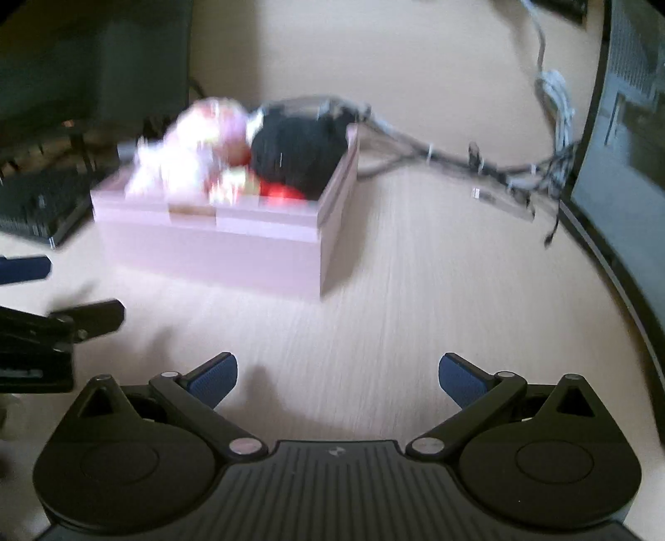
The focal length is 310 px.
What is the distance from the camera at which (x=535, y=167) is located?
1.159ft

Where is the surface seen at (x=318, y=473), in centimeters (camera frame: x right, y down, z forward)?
(-0.3, 3.5, 4.8)

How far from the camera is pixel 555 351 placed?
0.592 feet

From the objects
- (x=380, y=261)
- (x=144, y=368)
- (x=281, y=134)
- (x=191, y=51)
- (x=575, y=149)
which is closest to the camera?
(x=144, y=368)

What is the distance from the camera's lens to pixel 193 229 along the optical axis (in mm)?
188

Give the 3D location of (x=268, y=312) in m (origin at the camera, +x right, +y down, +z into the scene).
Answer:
(-0.045, 0.021, 0.199)

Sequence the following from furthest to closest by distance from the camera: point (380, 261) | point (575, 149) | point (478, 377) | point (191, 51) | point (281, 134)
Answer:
point (191, 51)
point (575, 149)
point (380, 261)
point (281, 134)
point (478, 377)

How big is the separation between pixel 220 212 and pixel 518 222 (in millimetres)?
321

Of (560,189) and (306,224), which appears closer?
(306,224)

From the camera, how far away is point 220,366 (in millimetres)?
106

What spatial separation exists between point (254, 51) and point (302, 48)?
75 millimetres

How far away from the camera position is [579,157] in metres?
0.293

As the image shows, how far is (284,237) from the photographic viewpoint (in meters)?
0.184

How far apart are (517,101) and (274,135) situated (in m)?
0.362

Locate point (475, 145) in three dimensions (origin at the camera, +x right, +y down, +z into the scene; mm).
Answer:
(201, -196, 391)

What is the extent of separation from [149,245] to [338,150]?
0.163m

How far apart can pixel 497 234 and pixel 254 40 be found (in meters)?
0.426

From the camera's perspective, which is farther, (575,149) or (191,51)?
(191,51)

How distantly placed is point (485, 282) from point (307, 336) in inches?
5.93

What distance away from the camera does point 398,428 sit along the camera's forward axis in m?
0.143

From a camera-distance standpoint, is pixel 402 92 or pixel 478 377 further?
pixel 402 92

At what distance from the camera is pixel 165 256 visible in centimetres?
20.8

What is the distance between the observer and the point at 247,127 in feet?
0.827
